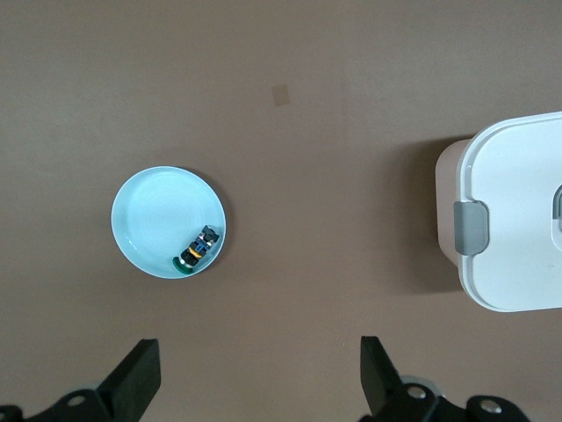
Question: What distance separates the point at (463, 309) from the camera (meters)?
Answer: 0.583

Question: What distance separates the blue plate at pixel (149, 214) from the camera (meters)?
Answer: 0.563

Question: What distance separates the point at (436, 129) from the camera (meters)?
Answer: 0.530

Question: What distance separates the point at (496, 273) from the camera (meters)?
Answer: 0.409

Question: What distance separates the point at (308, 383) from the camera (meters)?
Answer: 0.617

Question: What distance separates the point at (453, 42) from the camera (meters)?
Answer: 0.506

